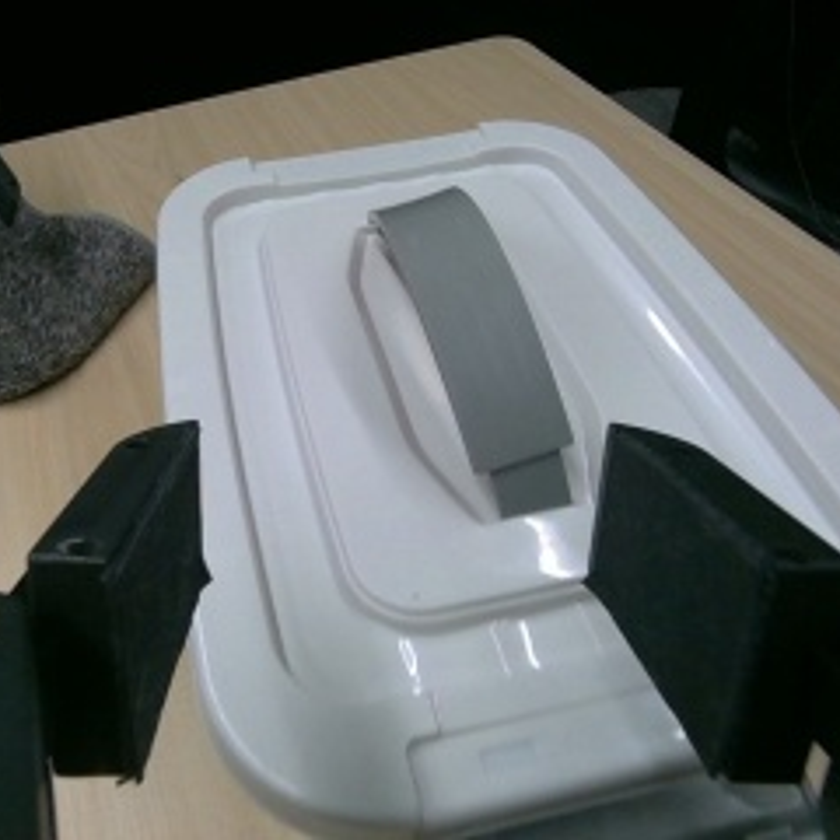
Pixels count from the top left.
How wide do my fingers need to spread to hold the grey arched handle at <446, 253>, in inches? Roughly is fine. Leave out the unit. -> 1
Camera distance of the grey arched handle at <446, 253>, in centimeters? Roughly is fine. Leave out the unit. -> 19
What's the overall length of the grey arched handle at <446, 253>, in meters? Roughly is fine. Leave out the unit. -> 0.09
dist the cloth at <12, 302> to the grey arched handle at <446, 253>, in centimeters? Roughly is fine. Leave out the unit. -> 31
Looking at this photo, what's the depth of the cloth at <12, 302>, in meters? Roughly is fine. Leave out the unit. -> 0.43
